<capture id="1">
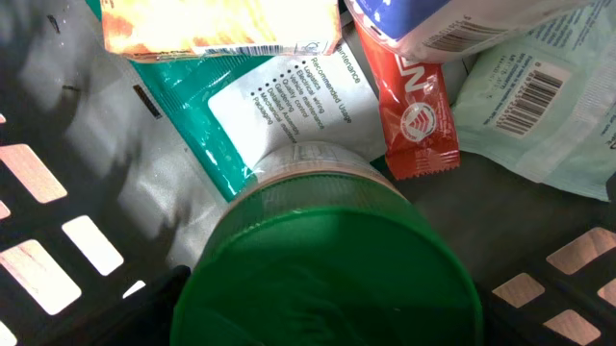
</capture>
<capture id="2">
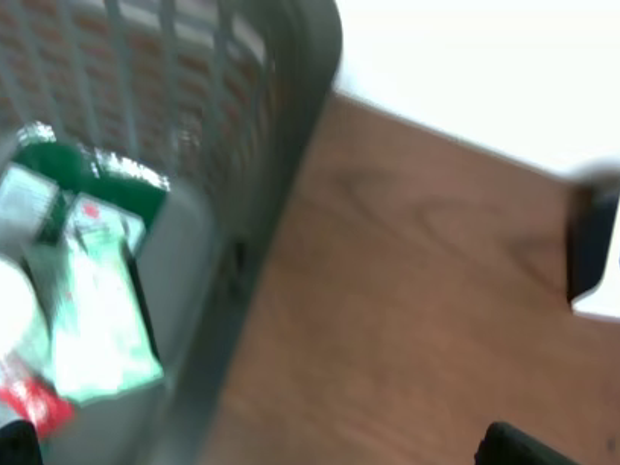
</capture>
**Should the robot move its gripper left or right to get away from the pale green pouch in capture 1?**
Left

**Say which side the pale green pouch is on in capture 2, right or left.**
Left

